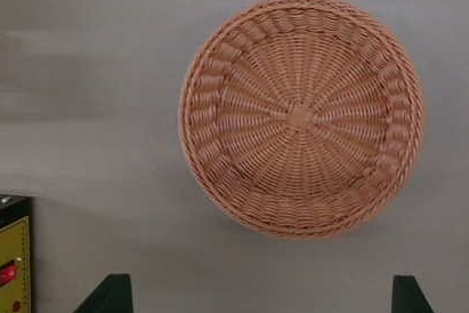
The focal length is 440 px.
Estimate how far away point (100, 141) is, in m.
0.598
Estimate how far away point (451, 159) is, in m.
0.590
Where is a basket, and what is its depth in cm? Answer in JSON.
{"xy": [301, 111], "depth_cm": 57.3}
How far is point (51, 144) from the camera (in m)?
0.600
